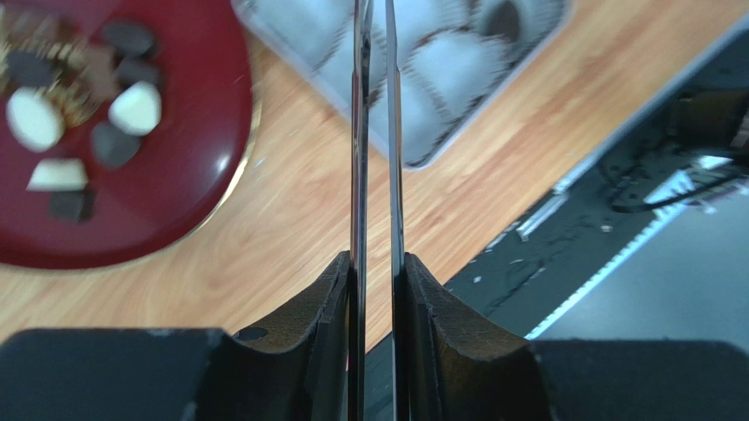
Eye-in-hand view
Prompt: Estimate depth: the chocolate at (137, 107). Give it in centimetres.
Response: Maybe 27.7 centimetres.

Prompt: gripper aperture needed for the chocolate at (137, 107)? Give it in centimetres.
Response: I'd say 4.1 centimetres.

